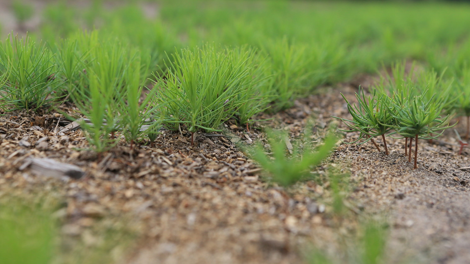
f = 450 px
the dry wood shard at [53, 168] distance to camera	35 cm.
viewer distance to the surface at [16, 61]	44 cm.
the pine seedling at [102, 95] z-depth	37 cm.
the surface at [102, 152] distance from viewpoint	38 cm.
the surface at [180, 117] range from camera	45 cm.
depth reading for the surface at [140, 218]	32 cm.
